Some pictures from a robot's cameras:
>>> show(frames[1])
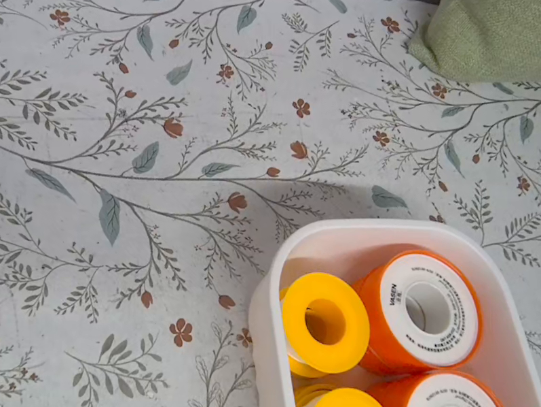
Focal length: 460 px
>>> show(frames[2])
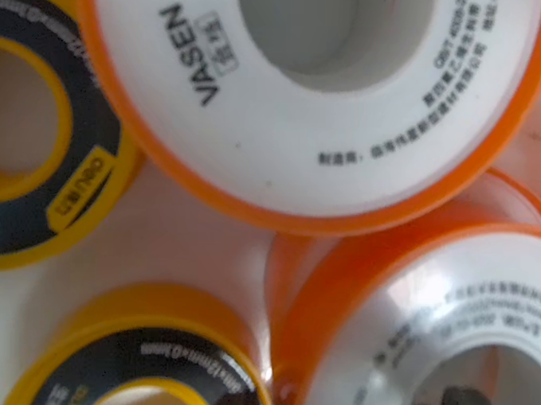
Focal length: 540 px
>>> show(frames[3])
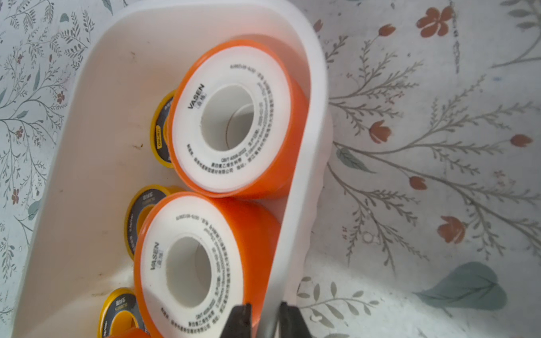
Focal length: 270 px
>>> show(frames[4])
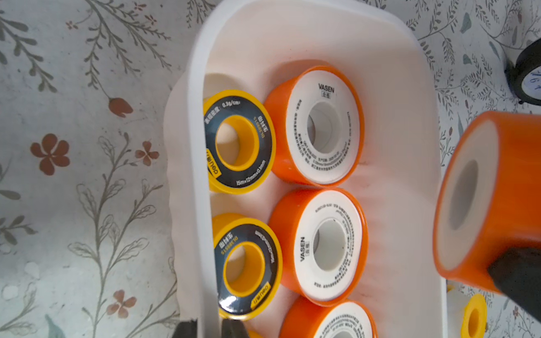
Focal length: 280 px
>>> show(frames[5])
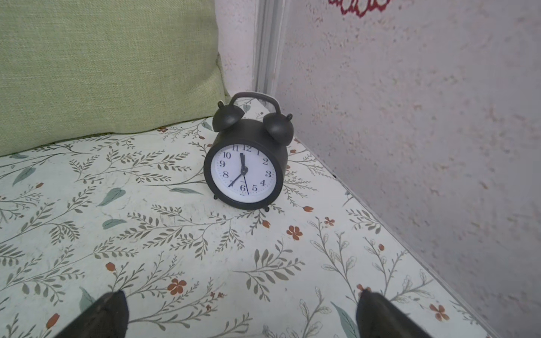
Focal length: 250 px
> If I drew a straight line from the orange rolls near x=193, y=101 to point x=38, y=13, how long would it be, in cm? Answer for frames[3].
38.6 cm.
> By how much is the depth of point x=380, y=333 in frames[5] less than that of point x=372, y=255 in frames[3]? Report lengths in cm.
4.8 cm.
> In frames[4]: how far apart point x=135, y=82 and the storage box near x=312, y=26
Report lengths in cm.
9.5 cm.
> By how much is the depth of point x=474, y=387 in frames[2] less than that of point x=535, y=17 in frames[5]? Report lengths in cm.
12.9 cm.
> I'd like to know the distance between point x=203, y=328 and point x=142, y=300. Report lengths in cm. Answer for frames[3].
4.1 cm.
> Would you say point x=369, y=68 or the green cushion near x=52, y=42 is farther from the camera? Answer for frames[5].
Point x=369, y=68.
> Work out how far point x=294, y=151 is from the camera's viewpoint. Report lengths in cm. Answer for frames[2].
7.9 cm.
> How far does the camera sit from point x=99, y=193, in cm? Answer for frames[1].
30.3 cm.
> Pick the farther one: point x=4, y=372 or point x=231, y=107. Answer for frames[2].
Point x=4, y=372.
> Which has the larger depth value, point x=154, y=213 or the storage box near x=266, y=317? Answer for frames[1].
Point x=154, y=213.
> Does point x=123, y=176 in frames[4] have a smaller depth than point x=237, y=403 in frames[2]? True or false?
False.
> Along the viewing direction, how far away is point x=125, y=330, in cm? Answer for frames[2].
12.1 cm.
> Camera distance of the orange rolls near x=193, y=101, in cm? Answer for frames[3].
14.1 cm.
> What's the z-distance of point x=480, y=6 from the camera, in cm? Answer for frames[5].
24.7 cm.
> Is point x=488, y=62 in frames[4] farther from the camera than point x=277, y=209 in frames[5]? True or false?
True.
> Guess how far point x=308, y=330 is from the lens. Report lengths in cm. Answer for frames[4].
17.2 cm.
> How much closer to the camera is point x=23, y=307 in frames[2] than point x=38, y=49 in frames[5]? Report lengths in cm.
11.3 cm.
